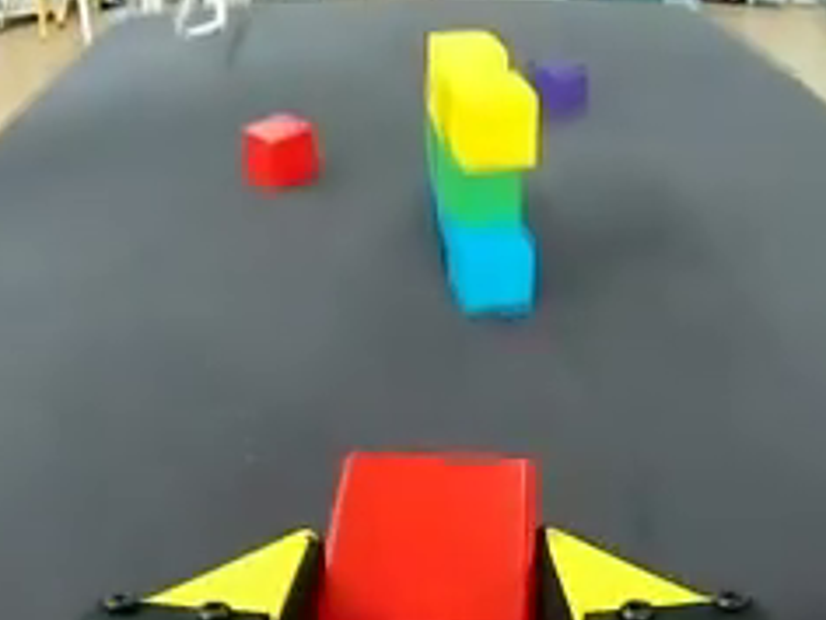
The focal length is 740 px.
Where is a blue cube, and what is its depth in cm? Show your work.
Pixel: (488, 260)
Endpoints: (488, 229), (488, 317)
Span in the image = 317 - 229 = 88 px
True span ≈ 3.8 cm
Distance from the camera = focal length × true span / span in the image = 740 × 3.8 / 88 = 32.0 cm
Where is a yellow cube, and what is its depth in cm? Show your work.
Pixel: (488, 124)
Endpoints: (490, 71), (490, 173)
Span in the image = 173 - 71 = 102 px
True span ≈ 4.2 cm
Distance from the camera = focal length × true span / span in the image = 740 × 4.2 / 102 = 30.5 cm
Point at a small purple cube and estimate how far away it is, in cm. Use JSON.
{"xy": [558, 85], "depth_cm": 49.9}
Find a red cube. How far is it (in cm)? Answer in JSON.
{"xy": [425, 558], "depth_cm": 10.1}
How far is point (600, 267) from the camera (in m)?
0.347
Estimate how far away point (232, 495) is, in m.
0.230
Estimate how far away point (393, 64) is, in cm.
59.0
